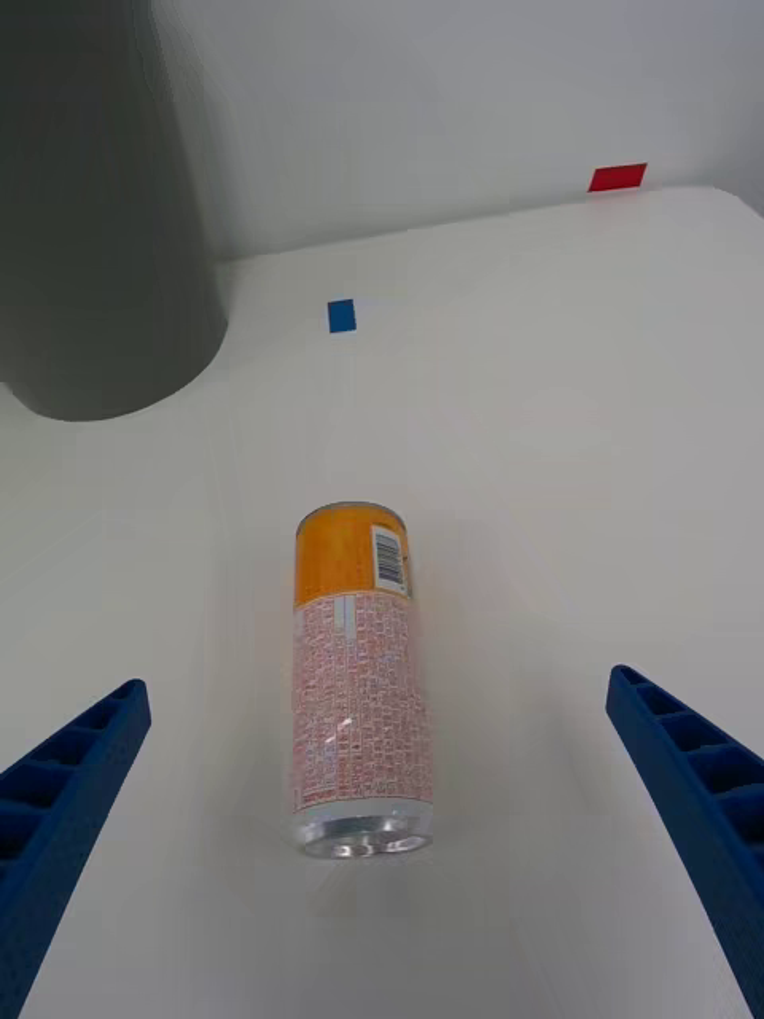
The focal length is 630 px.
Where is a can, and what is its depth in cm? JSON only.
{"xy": [362, 752], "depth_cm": 21.4}
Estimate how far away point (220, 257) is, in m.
0.51
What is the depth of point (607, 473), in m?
0.34
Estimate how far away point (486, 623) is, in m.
0.29
